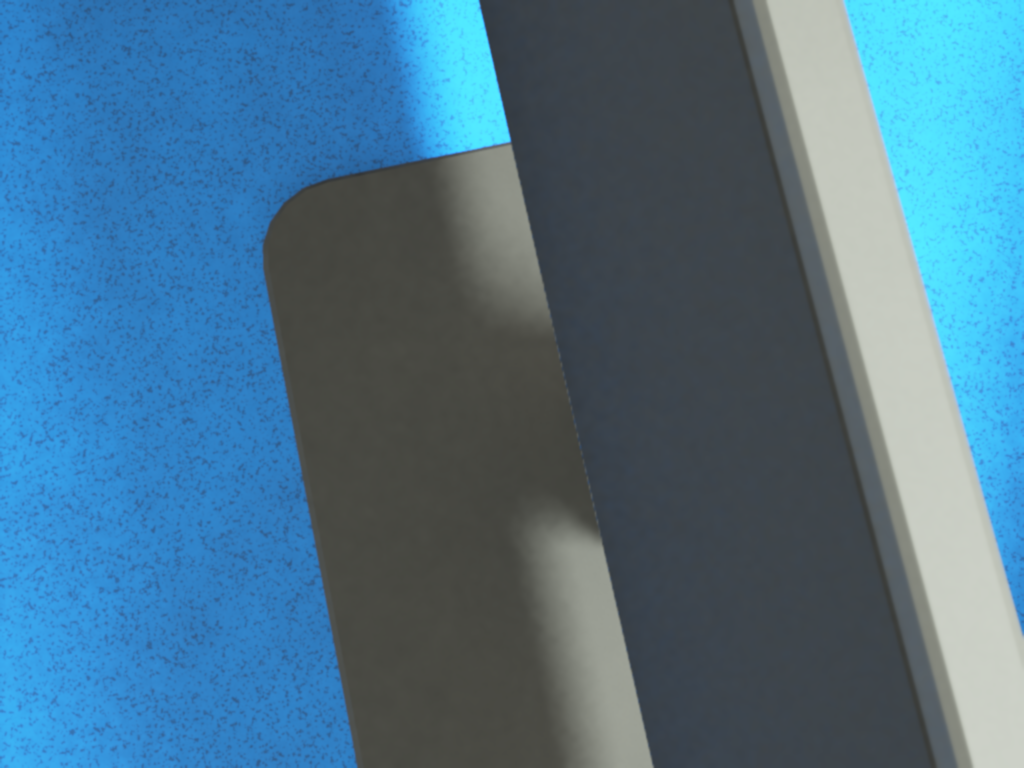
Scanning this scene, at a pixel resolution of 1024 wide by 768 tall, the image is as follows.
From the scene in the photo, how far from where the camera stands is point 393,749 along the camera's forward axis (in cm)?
57.2

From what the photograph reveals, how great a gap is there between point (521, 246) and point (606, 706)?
14.6cm

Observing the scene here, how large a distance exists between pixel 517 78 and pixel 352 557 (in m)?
0.181

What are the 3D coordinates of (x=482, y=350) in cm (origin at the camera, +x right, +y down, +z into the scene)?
(-0.9, -1.0, 60.3)

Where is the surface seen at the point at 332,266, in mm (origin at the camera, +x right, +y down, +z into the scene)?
(-57, -37, 610)

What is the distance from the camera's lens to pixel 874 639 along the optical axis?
0.581 feet

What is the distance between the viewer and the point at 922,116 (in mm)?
631

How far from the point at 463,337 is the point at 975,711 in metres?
0.452

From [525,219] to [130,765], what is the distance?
0.680ft

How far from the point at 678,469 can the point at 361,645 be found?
0.293m

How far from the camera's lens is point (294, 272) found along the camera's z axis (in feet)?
2.002

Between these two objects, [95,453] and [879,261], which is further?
[95,453]

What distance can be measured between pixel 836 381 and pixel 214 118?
487 mm

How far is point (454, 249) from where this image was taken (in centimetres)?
61.1

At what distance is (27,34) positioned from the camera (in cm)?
64.3

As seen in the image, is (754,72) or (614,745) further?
(614,745)

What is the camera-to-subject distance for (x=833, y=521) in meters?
0.185

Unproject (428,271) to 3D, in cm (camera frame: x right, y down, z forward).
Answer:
(-2.6, -3.5, 61.0)

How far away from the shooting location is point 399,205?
0.615 meters

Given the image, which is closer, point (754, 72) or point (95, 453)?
point (754, 72)

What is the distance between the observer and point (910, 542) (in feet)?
0.527
